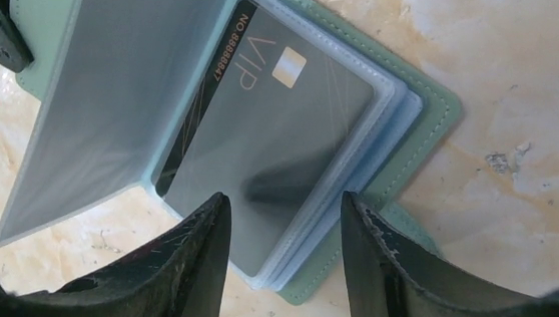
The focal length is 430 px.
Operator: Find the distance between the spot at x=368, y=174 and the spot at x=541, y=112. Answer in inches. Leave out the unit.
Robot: 2.2
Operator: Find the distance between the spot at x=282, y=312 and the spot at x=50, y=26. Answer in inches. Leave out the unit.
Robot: 5.8
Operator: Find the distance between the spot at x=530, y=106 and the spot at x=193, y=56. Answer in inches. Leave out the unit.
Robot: 4.4
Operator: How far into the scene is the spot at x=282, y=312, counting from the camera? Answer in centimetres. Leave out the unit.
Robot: 18.6
